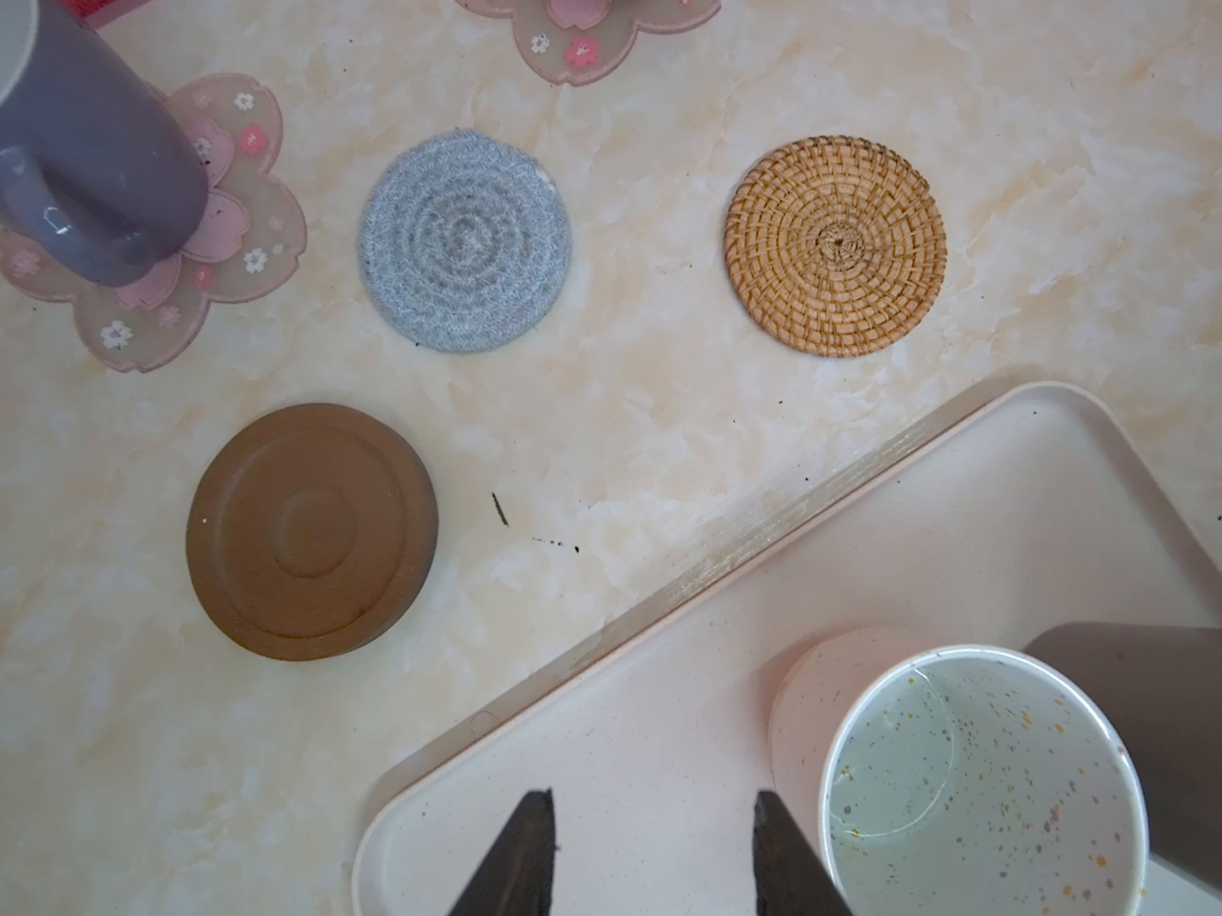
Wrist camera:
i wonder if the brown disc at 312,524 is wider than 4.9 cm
Yes
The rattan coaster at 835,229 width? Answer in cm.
10.7 cm
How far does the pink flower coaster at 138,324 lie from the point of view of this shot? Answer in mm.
280 mm
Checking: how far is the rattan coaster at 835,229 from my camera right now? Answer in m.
0.277 m
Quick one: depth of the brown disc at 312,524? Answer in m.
0.259 m
